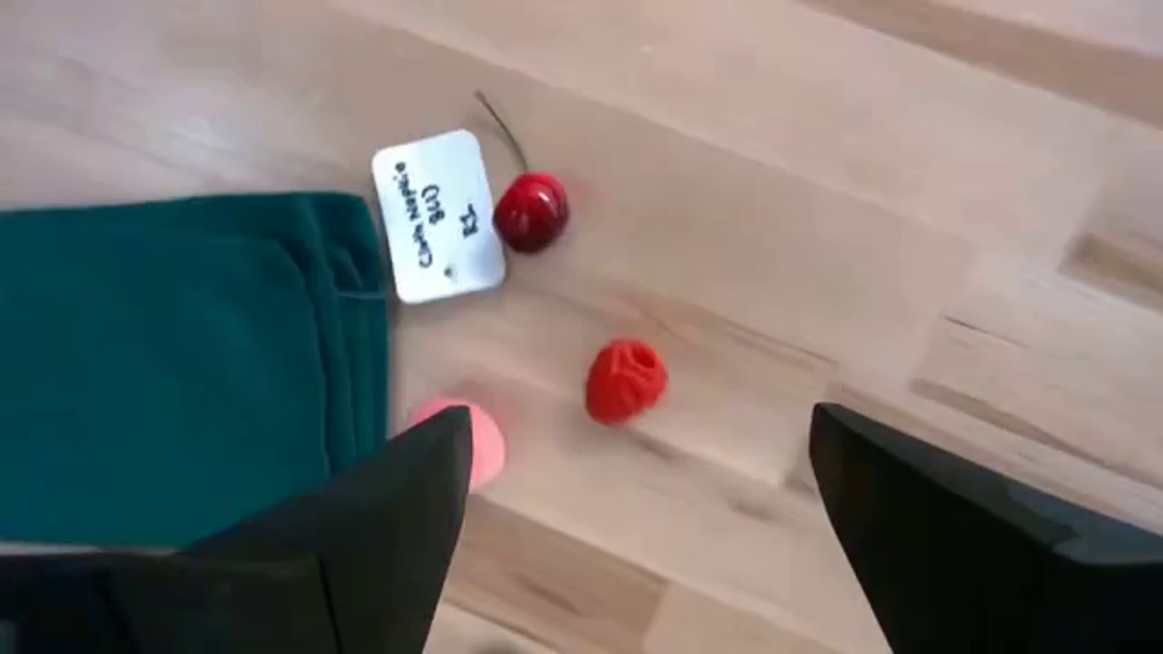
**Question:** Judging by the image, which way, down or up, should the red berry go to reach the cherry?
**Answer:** up

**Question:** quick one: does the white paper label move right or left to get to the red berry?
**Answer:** right

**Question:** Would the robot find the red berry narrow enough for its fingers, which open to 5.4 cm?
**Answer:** yes

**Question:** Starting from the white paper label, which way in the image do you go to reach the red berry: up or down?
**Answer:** down

